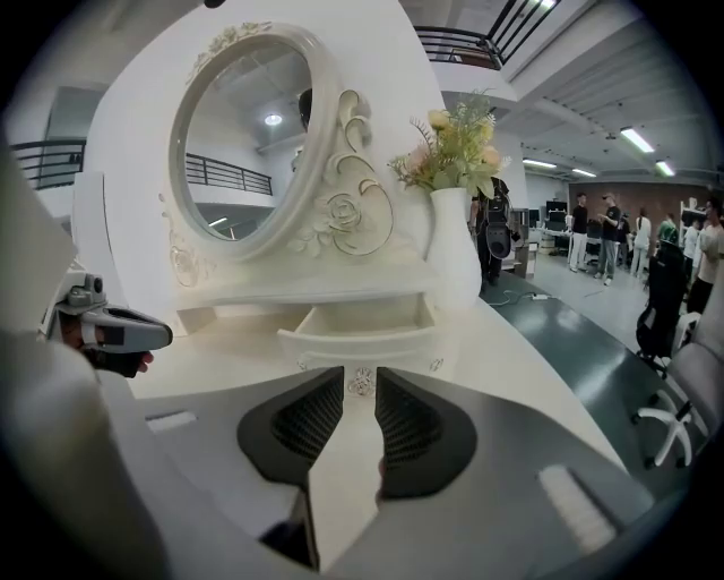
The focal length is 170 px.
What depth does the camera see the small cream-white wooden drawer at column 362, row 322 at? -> 244 millimetres.
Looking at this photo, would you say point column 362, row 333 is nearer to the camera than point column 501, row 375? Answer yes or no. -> No.
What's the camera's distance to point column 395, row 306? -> 225 millimetres.
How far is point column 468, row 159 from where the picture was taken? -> 183 millimetres.
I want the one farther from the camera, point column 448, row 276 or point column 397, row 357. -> Point column 448, row 276.
